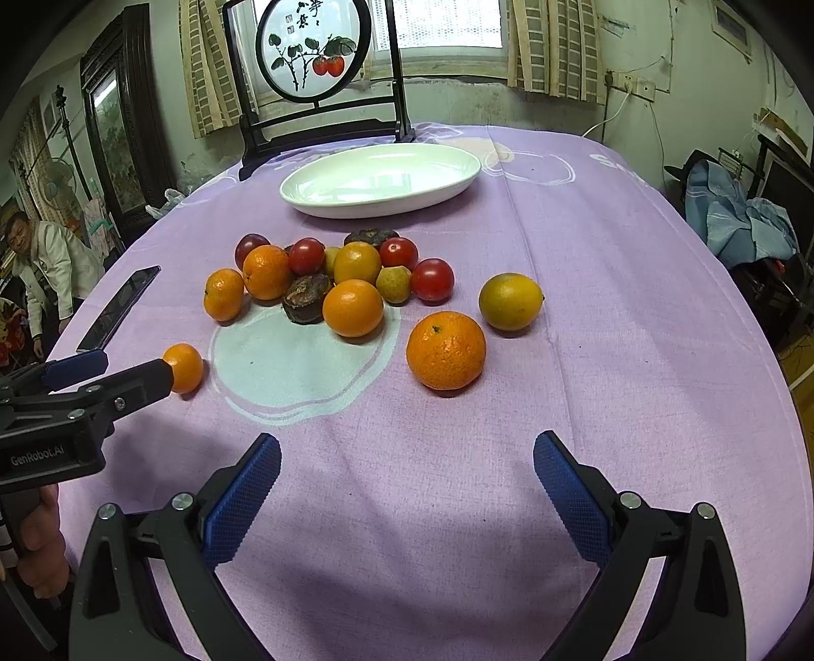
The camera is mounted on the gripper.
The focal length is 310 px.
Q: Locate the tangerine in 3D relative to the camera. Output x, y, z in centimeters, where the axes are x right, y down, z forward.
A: (1.9, 0.2, 15.5)
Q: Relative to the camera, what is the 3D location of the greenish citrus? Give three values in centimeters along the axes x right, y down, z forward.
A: (6.0, -2.7, 17.8)
